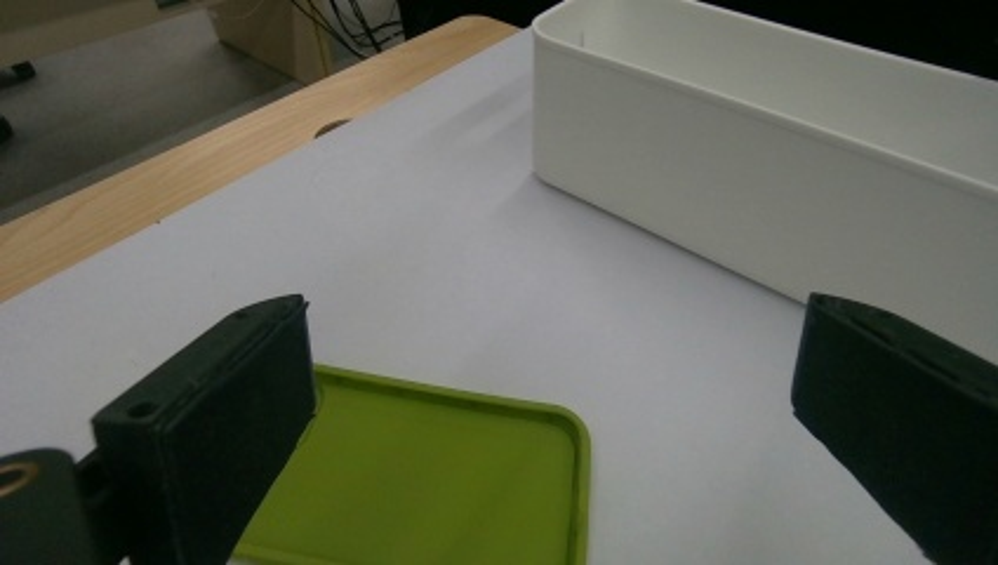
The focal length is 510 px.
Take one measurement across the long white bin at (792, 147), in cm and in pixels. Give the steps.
Actual size ≈ 13.0 cm
Edges: (743, 275), (807, 34)
Size in pixels = sqrt((807 - 743)^2 + (275 - 34)^2) = 249 px
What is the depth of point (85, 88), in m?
1.545
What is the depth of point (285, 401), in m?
0.075
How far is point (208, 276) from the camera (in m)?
0.266
